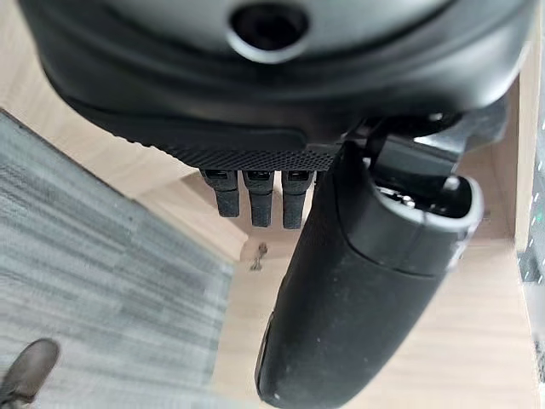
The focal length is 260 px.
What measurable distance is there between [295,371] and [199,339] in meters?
0.84

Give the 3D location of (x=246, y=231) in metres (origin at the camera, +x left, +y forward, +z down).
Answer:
(0.136, 0.923, 0.058)

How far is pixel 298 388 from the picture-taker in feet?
0.26

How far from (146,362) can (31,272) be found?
1.131 feet

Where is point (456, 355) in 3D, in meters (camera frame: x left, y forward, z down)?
(-0.317, 0.481, 0.260)

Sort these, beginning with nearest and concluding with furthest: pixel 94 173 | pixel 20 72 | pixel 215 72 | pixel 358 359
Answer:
1. pixel 215 72
2. pixel 358 359
3. pixel 20 72
4. pixel 94 173

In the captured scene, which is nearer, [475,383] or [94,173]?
[475,383]

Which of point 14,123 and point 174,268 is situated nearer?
point 14,123

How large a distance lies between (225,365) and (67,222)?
0.58 m

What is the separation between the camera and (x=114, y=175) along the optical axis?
628 mm

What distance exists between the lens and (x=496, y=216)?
0.53m

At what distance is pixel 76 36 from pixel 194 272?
83.6cm

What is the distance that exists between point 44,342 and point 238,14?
738mm

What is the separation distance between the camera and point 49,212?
1.826 ft

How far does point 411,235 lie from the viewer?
5.3 centimetres

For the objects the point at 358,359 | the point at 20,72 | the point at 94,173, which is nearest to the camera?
the point at 358,359

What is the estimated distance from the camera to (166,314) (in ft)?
2.40

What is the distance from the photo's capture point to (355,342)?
6.7 centimetres

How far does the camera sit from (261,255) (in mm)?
868

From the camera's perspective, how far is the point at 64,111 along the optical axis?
504mm

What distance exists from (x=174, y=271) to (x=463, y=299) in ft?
2.35

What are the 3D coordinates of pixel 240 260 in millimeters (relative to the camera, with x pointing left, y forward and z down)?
(156, 917, 160)
